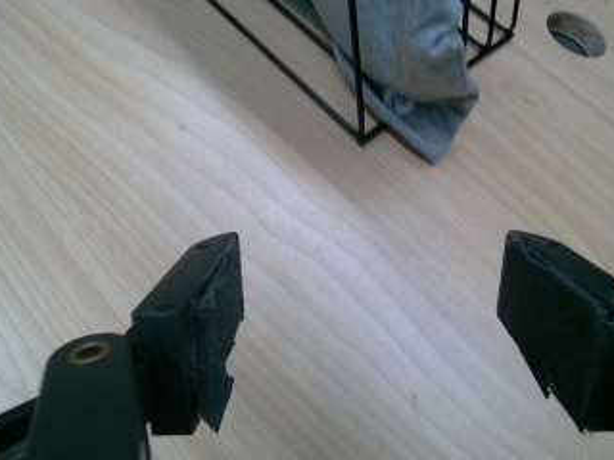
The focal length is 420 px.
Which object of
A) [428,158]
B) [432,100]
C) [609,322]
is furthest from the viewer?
[428,158]

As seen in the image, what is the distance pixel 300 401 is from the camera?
0.164 m

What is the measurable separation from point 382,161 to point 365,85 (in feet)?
0.138

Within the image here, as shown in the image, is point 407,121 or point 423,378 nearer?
point 423,378

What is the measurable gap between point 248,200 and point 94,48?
120 mm

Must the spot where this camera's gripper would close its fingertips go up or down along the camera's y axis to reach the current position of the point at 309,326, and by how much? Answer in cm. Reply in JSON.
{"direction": "down", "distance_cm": 3.5}

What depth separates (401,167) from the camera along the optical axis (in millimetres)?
221

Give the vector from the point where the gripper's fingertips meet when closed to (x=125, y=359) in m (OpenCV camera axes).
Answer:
(-0.043, 0.013, -0.048)

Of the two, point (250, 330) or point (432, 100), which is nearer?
point (250, 330)

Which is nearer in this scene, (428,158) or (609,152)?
(428,158)

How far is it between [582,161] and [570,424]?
0.507ft

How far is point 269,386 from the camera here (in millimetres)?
165

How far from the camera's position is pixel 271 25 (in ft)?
0.832

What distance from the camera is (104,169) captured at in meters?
0.196

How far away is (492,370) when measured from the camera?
179 mm

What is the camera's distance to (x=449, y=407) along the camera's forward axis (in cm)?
17.0

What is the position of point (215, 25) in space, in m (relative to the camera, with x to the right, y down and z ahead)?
(-0.053, -0.120, 0.247)

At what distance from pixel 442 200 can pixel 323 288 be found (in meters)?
0.082

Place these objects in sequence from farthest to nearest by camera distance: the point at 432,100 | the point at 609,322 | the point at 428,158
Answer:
the point at 428,158, the point at 432,100, the point at 609,322

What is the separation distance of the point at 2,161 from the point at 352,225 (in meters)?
0.158

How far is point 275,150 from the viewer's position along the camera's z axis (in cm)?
21.4

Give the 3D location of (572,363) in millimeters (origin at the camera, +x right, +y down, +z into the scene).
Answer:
(47, 24, 71)

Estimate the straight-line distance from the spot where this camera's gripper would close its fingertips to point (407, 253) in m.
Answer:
0.093

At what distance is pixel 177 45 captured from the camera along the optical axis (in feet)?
0.773

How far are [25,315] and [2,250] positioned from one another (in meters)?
0.030

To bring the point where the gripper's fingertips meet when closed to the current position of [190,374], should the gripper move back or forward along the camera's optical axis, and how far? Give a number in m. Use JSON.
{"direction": "back", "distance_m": 0.042}

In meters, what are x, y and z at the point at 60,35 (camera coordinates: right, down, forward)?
(-0.129, -0.102, 0.226)
